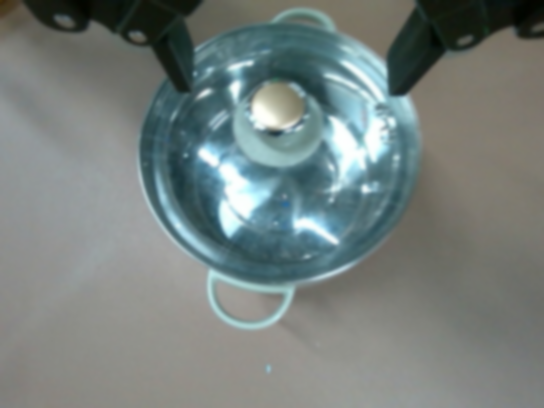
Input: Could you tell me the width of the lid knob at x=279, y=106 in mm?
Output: 35 mm
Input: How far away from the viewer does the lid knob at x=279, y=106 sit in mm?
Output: 219 mm
